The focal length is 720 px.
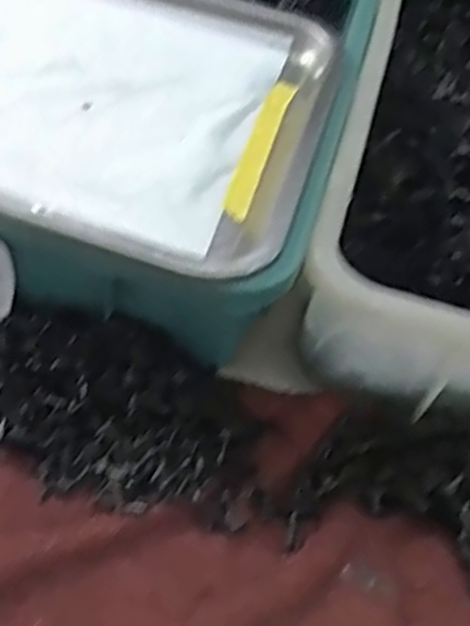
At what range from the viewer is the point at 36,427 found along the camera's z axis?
37.3 centimetres

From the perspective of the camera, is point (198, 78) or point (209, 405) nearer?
point (209, 405)

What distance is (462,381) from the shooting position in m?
0.41

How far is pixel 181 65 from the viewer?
480 millimetres

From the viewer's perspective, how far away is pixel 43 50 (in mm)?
460

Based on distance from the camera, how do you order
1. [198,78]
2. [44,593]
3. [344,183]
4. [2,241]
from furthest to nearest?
[198,78] > [344,183] > [2,241] > [44,593]

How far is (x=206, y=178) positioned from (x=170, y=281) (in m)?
0.08

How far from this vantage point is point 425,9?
0.66 metres

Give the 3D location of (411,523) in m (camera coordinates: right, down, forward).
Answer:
(0.091, 0.111, 0.392)

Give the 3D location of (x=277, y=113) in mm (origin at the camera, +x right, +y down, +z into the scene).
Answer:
(25, -127, 476)

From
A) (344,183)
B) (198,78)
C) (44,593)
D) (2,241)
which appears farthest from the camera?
(198,78)

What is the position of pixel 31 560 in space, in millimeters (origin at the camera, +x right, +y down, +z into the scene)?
(-99, 121, 335)

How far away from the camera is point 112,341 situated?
0.39 metres

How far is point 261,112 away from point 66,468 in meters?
0.25

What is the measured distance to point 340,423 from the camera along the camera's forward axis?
41.3cm

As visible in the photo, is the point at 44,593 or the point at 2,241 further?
the point at 2,241

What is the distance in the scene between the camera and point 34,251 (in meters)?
0.37

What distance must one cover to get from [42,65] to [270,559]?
326mm

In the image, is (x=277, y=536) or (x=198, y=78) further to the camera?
(x=198, y=78)

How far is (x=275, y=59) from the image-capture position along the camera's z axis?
50.6cm

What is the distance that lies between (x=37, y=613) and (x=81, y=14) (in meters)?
0.39

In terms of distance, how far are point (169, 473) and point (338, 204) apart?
174 millimetres

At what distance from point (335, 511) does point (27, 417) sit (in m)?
0.17
